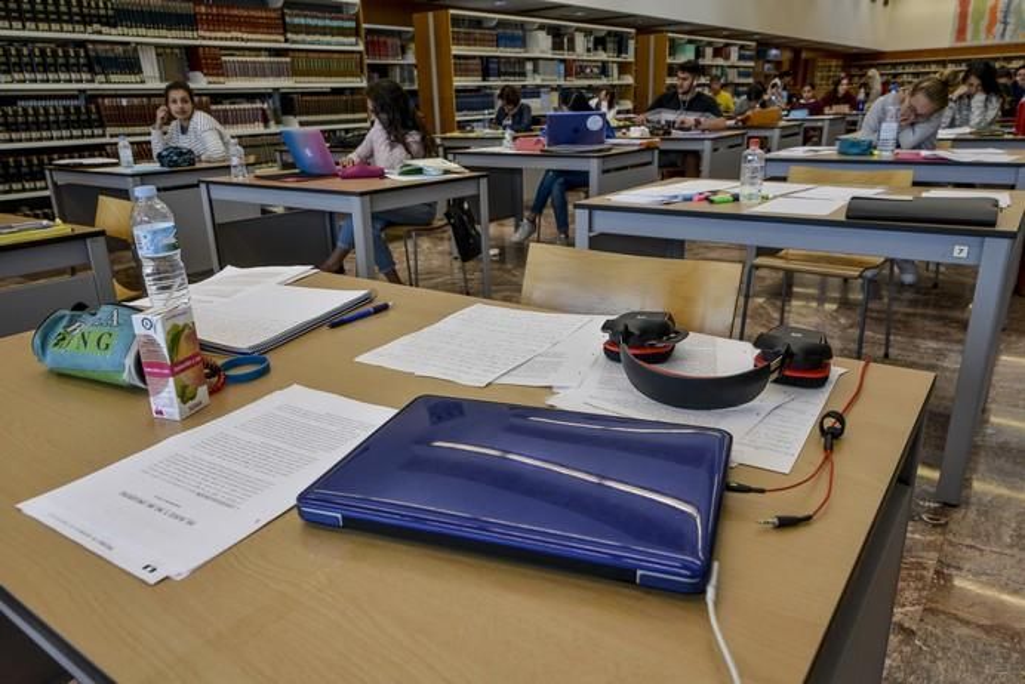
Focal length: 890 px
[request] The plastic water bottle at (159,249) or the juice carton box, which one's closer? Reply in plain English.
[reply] Between the juice carton box and the plastic water bottle at (159,249), the one closer to the camera is the juice carton box.
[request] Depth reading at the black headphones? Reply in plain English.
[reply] The distance between the lens and the black headphones is 0.804 m.
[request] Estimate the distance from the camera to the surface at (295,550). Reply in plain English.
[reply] The photo places the surface at (295,550) at a depth of 0.659 m.
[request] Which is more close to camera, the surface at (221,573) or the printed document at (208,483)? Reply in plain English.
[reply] Out of the surface at (221,573) and the printed document at (208,483), closest to the camera is the surface at (221,573).
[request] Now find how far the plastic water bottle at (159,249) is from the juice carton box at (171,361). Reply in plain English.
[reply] The direct distance between the juice carton box at (171,361) and the plastic water bottle at (159,249) works out to 0.196 m.
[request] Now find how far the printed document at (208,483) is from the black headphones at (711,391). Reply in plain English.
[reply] Going straight from the black headphones at (711,391) to the printed document at (208,483) covers 0.443 m.
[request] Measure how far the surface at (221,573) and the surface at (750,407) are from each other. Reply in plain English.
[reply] Measured point to point, the surface at (221,573) and the surface at (750,407) are 0.481 m apart.
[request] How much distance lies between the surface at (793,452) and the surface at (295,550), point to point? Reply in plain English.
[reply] Taking depth into account, the surface at (793,452) and the surface at (295,550) are 0.413 m apart.
